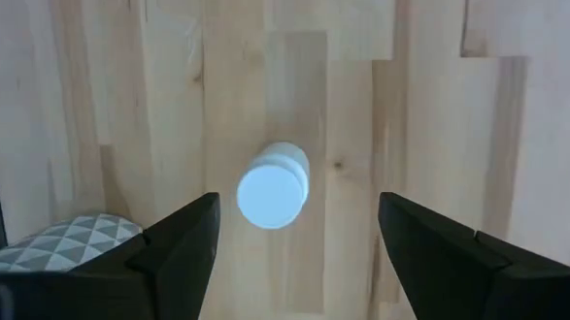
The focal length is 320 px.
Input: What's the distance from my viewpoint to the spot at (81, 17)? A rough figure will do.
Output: Depth: 23 centimeters.
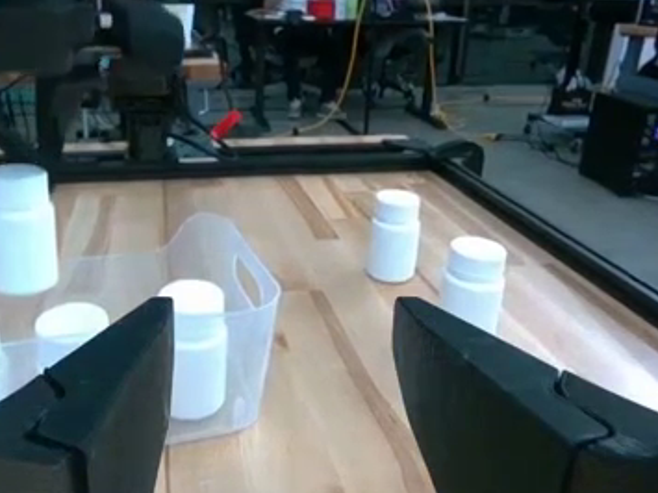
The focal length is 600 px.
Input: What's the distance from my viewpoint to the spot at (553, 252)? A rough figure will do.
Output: Depth: 60 centimeters.
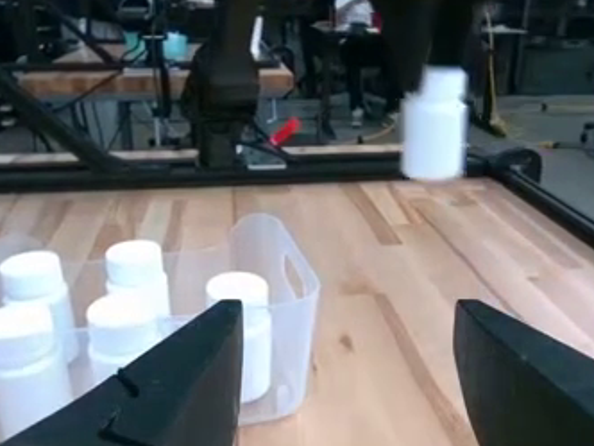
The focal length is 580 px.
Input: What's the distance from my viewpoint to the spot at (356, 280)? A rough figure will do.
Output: Depth: 52 centimeters.
